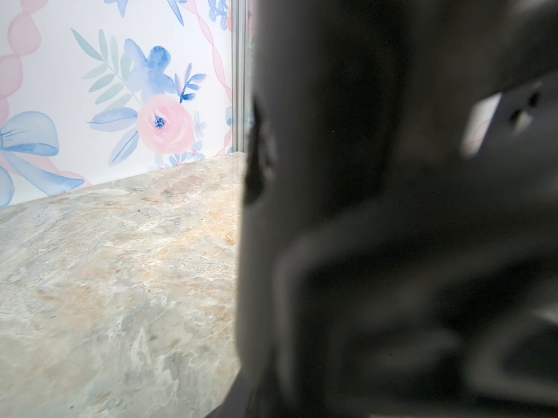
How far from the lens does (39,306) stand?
20.3 cm

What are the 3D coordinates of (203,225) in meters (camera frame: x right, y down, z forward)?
(-0.104, 0.023, 0.332)

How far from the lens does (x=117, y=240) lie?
288mm

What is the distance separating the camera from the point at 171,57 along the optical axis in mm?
537

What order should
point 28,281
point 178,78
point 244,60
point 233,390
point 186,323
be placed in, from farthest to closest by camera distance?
point 244,60, point 178,78, point 28,281, point 186,323, point 233,390

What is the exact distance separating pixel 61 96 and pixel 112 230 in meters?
0.252

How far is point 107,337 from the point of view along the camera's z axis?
18.2 cm

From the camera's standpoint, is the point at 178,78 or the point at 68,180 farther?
the point at 178,78

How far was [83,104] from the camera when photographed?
0.421m

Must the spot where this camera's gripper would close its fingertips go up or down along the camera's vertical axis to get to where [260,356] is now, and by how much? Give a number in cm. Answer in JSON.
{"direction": "up", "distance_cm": 2.0}

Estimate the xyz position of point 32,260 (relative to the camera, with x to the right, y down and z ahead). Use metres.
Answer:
(-0.249, 0.049, 0.251)

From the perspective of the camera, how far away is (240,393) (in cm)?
6.7

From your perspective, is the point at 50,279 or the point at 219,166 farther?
the point at 219,166

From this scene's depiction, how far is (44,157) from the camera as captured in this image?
394mm

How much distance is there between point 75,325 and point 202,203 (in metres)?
0.225

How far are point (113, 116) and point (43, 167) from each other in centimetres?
13.8

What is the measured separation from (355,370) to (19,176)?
0.524m

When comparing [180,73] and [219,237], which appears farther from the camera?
[180,73]

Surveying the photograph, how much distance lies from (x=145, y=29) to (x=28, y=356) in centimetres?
53.5

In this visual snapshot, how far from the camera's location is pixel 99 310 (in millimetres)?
202

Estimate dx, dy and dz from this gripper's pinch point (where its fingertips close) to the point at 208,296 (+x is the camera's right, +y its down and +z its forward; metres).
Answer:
(-0.071, 0.025, 0.127)

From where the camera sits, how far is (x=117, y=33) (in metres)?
0.441

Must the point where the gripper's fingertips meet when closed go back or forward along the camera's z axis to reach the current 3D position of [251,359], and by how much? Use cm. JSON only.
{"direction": "back", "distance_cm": 3.5}

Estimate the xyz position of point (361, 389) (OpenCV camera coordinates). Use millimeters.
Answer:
(17, 35, 47)

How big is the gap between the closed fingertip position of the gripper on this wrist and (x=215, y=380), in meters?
0.098

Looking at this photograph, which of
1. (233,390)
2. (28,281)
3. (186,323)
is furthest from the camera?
(28,281)

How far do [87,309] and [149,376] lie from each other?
3.52 inches
